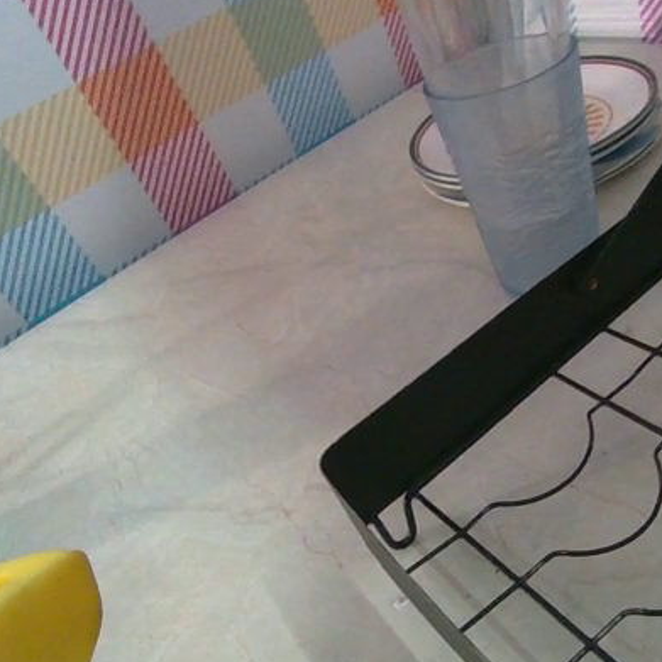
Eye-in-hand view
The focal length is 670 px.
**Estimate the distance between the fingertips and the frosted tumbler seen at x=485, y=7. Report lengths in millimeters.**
281

